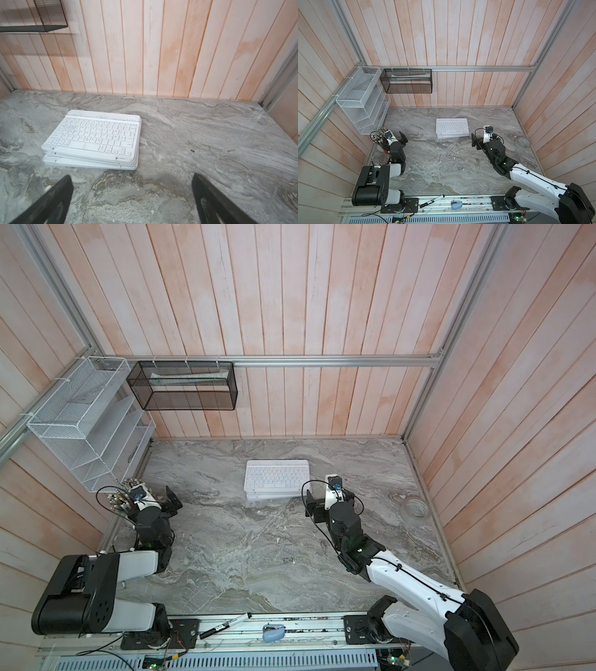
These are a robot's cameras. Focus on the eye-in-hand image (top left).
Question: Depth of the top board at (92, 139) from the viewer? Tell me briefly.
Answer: The top board at (92, 139) lies at roughly 36.2 cm from the camera.

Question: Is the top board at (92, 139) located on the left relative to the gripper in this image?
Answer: yes

